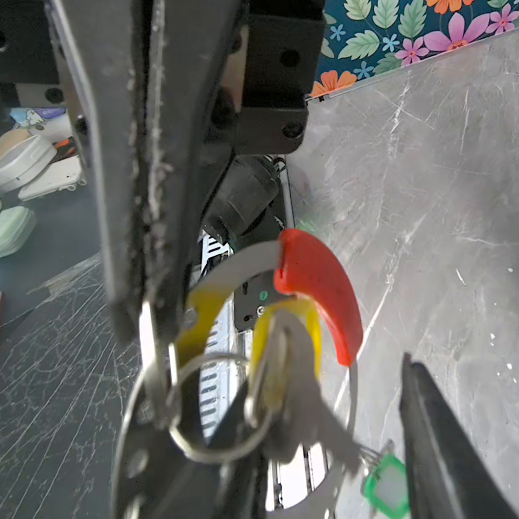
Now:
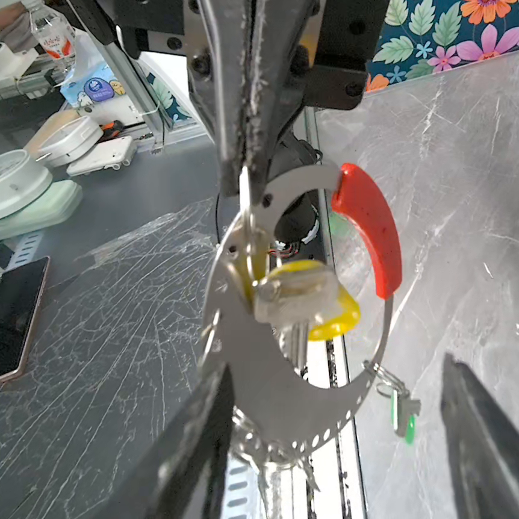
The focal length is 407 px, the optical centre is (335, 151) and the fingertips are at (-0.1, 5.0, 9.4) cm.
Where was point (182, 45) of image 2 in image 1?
[64, 99]
